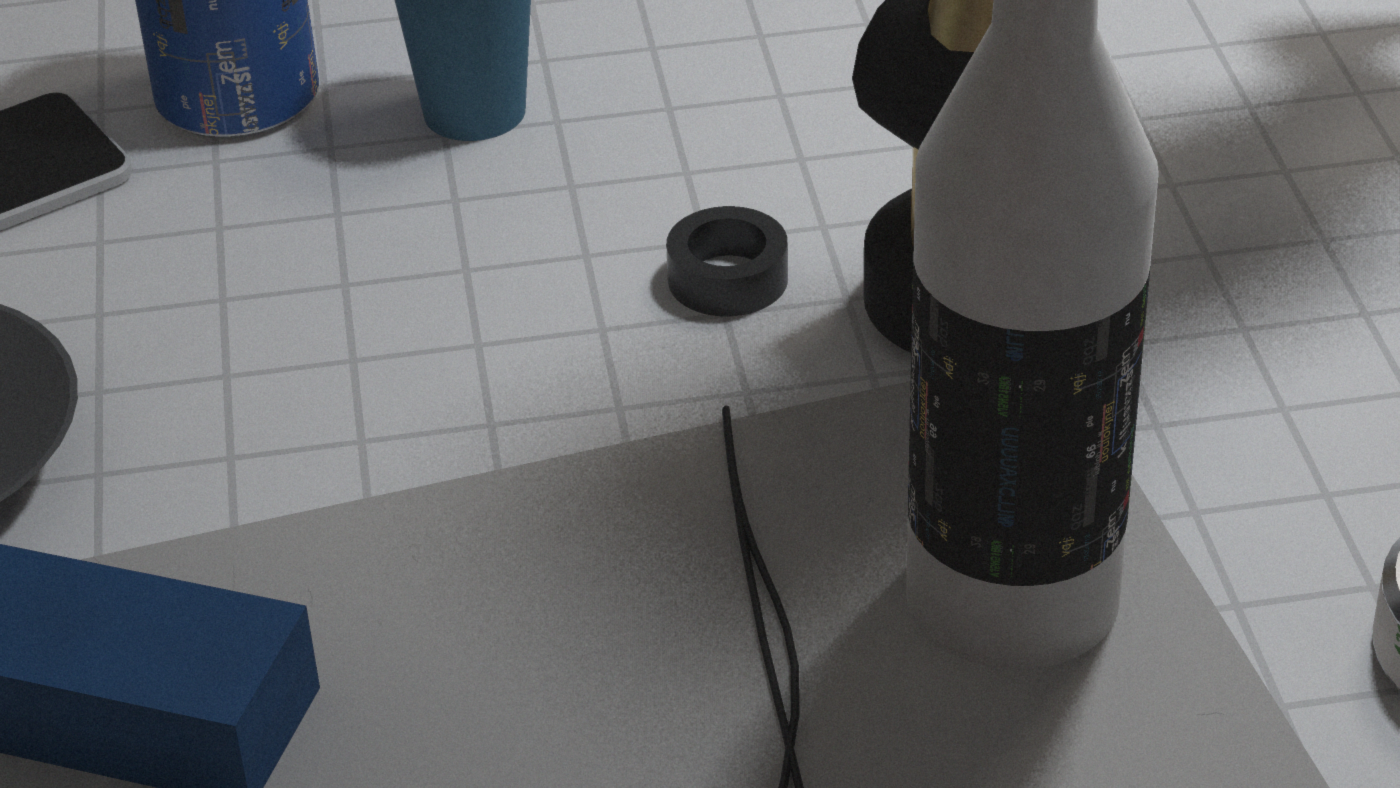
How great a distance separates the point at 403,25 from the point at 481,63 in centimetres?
3.8

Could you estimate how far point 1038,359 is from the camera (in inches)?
34.87

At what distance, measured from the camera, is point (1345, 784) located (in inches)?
36.70

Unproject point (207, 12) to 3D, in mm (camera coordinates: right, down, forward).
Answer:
(-209, -162, 1196)

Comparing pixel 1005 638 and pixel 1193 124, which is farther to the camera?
pixel 1193 124

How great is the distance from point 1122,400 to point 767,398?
21.1cm

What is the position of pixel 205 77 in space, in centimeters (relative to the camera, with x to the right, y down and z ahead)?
(-21.4, -13.7, 121.7)

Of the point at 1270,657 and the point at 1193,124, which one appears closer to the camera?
the point at 1270,657

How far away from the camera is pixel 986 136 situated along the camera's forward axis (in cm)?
85.3

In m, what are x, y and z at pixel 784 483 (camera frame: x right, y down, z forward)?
(0.032, 0.033, 1.053)

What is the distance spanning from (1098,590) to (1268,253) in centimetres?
24.8

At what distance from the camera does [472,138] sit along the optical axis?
4.049 feet

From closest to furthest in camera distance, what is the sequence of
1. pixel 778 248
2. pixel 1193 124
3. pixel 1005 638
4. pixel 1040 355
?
pixel 1040 355 < pixel 1005 638 < pixel 778 248 < pixel 1193 124

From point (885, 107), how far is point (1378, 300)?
224 millimetres

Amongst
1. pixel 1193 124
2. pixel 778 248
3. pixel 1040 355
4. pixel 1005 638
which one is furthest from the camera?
pixel 1193 124

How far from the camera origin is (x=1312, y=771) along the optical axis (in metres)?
0.93

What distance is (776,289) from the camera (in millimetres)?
1138

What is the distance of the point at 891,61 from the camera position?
1.05 m

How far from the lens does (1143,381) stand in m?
1.09

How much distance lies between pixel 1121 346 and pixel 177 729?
1.086ft

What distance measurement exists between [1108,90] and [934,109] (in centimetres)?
19.1

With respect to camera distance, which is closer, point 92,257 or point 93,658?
point 93,658

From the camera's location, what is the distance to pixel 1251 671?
970 millimetres
